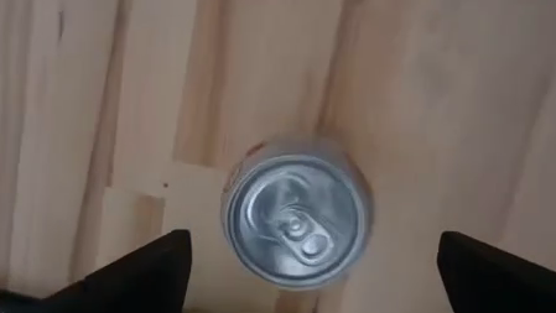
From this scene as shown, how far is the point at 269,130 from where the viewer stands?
0.903 ft

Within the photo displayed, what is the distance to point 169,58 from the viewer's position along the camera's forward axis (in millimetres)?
275

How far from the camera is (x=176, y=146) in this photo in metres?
0.282

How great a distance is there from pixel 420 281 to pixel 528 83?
0.491ft

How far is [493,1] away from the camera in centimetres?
25.3

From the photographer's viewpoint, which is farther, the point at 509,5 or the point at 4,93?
the point at 4,93

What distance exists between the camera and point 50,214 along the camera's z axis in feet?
0.972

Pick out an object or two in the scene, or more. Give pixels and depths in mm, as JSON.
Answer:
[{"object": "silver canned beverage", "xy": [292, 214], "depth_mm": 154}]

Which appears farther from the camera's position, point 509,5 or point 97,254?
point 97,254

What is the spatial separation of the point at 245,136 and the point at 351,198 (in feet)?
0.452

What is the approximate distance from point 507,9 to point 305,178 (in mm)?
194

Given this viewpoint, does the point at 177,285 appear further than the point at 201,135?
No

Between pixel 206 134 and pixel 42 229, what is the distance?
0.146 m

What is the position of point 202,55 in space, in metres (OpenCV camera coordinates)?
(-0.050, -0.067, 0.273)

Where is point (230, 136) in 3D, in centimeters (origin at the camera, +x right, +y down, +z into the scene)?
(-3.2, -1.3, 27.8)

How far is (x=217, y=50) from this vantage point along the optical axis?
10.70 inches

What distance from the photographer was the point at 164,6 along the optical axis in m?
0.271

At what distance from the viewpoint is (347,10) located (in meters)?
0.261
